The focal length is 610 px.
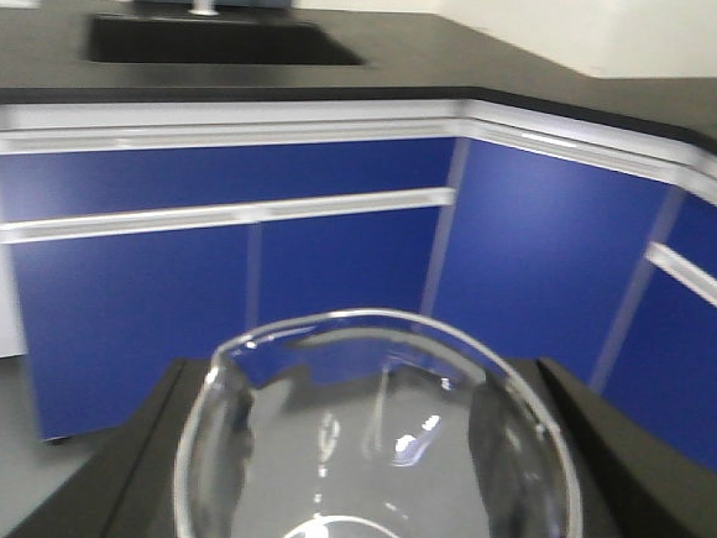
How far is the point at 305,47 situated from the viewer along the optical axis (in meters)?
1.451

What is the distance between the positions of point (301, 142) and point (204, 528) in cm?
99.4

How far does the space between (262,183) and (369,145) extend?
0.203 meters

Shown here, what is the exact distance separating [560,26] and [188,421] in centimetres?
137.1

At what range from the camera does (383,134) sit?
1092mm

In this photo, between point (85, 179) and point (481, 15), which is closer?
point (85, 179)

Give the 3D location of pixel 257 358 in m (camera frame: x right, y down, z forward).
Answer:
(-0.019, 0.017, 0.118)

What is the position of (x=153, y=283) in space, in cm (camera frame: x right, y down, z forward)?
(-36.0, 2.6, 108.5)

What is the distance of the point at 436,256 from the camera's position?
1301mm

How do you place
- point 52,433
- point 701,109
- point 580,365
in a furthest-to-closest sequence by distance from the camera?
point 580,365
point 52,433
point 701,109

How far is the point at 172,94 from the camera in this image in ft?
2.970

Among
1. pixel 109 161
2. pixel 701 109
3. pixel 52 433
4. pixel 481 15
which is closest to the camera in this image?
pixel 109 161

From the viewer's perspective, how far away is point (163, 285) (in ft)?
3.588

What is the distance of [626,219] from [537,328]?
12.19 inches

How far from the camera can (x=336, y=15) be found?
1.561m

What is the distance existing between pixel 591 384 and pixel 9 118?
3.742 feet

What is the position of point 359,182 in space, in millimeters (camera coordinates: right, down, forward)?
(1, -161, 1131)

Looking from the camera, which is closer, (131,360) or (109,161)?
(109,161)

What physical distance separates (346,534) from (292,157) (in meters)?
0.973

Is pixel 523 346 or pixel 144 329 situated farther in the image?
pixel 523 346

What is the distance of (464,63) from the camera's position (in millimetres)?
1217

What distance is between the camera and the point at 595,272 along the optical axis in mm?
1181

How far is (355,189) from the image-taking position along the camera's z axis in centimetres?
113.6
